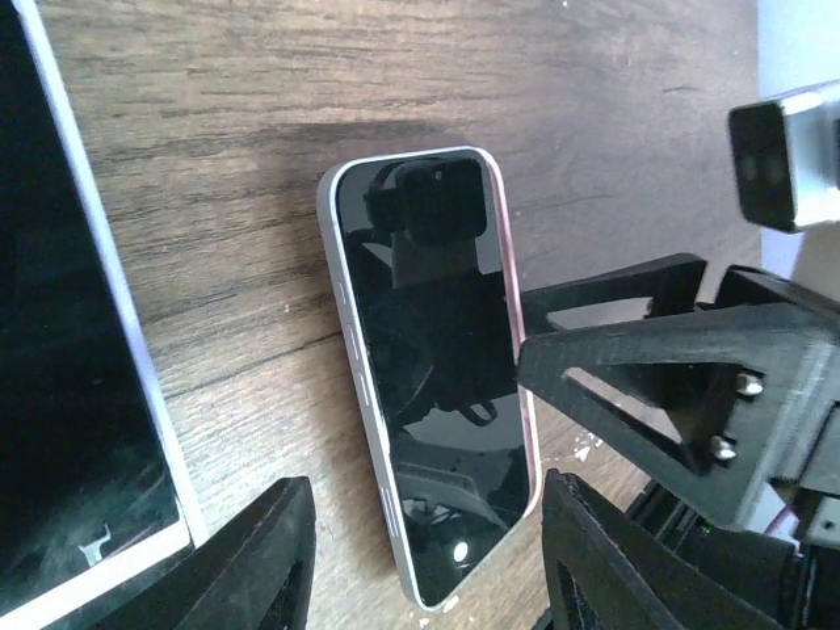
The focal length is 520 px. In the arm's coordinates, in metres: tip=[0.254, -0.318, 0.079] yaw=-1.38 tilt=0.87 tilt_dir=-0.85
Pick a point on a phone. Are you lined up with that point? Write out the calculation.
Phone: at (415, 229)
Spot straight below the gripper: (253, 438)
Gap right in the image ≈ 0.043 m
Gap up in the image ≈ 0.060 m
Image right, in the arm's axes = (cos(yaw), sin(yaw)) = (cos(-1.38), sin(-1.38)) = (0.190, -0.982)
Image up, in the arm's axes = (-sin(yaw), cos(yaw)) = (0.982, 0.190)
Move = gap right × image right + gap up × image up = 0.043 × (0.190, -0.982) + 0.060 × (0.982, 0.190) = (0.067, -0.031) m
Goal = tip + move = (0.254, -0.318) + (0.067, -0.031) = (0.321, -0.349) m
Distance to move = √(0.067² + (-0.031)²) = 0.074 m
Lined up (within 0.02 m)? 0.074 ≥ 0.02, so no
